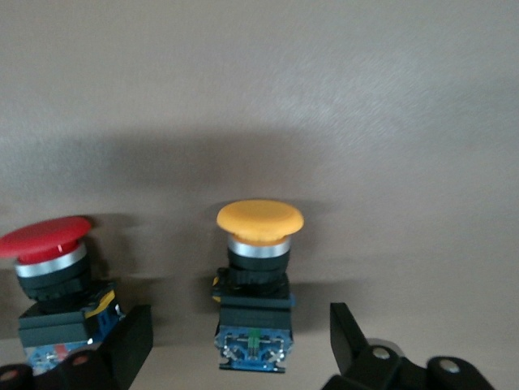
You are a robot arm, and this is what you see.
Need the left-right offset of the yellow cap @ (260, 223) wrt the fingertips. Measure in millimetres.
Right: 10 millimetres

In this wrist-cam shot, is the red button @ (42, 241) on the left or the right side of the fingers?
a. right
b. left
b.

